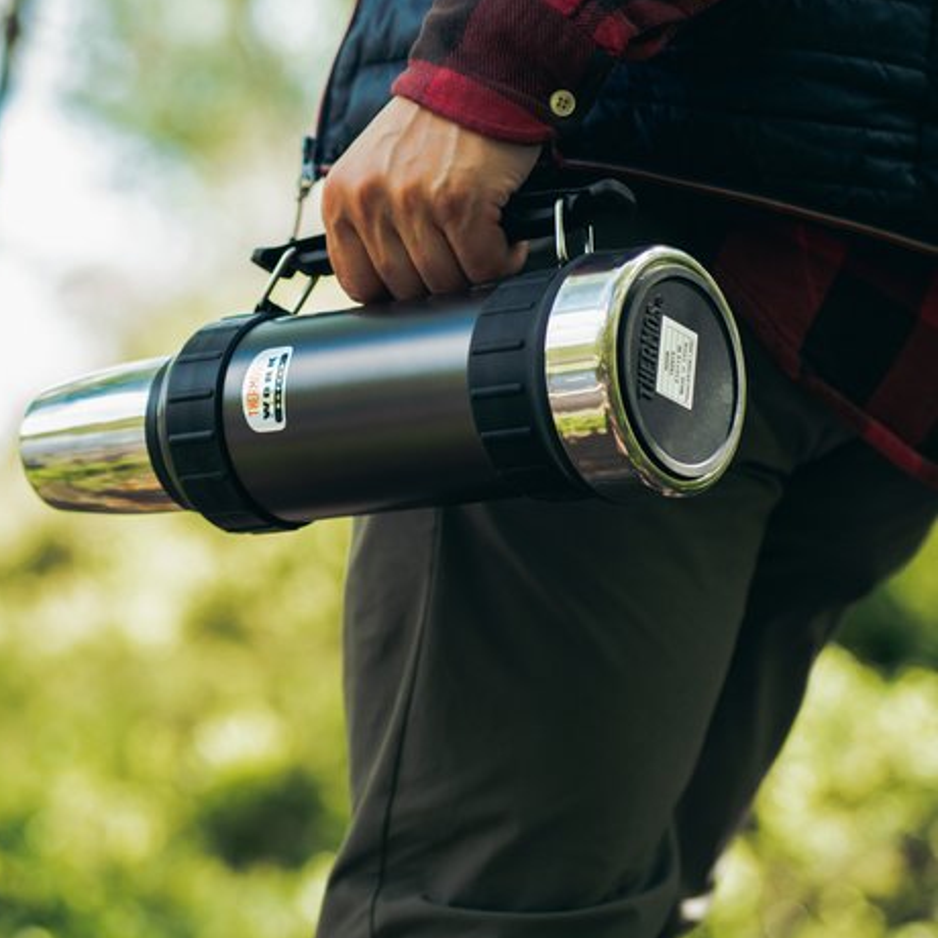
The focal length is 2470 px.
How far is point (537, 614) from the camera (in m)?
1.125
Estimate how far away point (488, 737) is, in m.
1.126
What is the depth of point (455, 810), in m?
1.125
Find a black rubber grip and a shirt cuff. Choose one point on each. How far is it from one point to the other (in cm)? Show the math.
Black rubber grip: at (209, 431), depth ≈ 111.3 cm
Shirt cuff: at (502, 58), depth ≈ 106.2 cm
Difference across the image ≈ 20.6 cm
Depth difference = 111.3 - 106.2 = 5.1 cm
Total distance = sqrt(difference across the image^2 + depth difference^2) = sqrt(20.6^2 + 5.1^2) = 21.2 cm
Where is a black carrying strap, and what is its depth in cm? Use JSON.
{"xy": [512, 221], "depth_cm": 107.9}
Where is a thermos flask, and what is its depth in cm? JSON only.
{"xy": [419, 394], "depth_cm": 105.8}
